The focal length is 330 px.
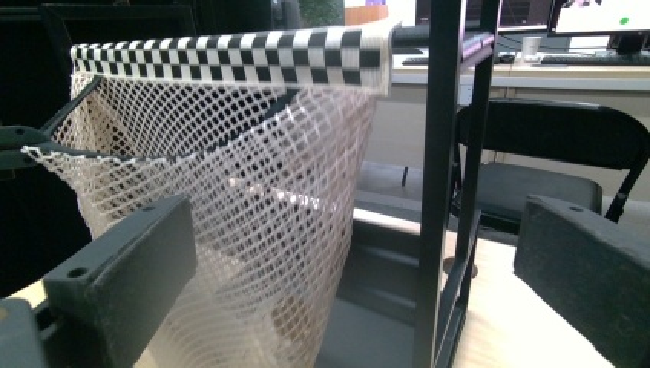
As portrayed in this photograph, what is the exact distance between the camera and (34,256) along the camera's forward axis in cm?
115.7

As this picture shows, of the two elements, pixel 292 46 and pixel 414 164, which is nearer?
pixel 292 46

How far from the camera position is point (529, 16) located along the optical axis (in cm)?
143.9

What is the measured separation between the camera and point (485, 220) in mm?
1011

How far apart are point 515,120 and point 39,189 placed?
149.0 cm

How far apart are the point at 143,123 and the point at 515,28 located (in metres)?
1.724

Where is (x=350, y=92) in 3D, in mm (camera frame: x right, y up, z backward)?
(11, 39, -144)

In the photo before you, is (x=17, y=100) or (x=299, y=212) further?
(x=17, y=100)

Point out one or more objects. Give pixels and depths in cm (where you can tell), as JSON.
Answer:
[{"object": "rack post", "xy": [440, 190], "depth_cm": 15.8}, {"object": "bag", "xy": [253, 190]}]

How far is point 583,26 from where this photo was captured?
1.321 m

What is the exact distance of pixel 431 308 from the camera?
18.1 cm

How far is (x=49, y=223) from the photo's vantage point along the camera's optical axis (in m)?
1.169

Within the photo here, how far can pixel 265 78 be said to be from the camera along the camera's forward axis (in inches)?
6.45

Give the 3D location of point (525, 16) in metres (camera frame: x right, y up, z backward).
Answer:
(0.879, 0.734, -1.449)

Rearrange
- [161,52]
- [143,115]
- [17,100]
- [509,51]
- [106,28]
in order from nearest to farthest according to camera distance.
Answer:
[161,52], [143,115], [106,28], [17,100], [509,51]

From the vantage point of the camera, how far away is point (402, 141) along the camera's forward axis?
5.644 ft

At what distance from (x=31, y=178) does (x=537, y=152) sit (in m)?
1.556

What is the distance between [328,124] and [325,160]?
1.6 centimetres
